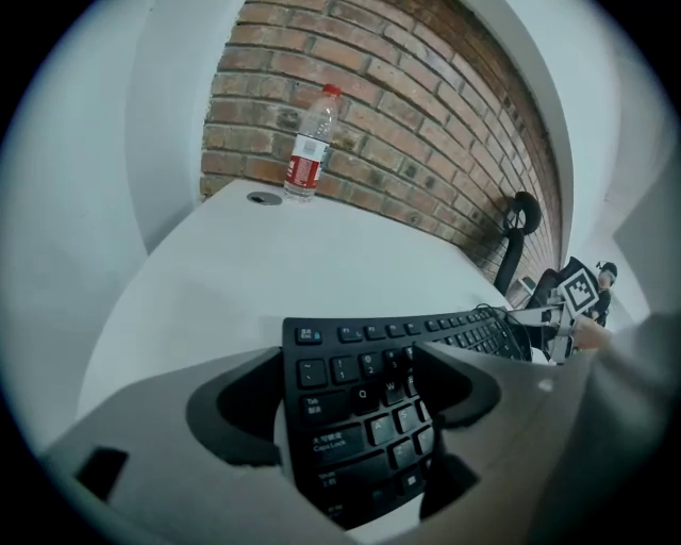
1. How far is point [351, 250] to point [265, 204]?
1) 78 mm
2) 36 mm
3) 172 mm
3) 172 mm
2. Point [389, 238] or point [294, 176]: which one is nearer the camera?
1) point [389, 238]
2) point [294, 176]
2) point [294, 176]
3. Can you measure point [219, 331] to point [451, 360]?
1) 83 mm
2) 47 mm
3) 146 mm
3) 146 mm
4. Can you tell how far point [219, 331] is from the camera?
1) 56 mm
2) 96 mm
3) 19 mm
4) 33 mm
2) 96 mm
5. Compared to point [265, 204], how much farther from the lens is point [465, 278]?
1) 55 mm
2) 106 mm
2) 106 mm
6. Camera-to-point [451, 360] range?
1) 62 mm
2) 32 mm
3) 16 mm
1) 62 mm
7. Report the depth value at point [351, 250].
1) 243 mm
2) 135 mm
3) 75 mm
1) 243 mm
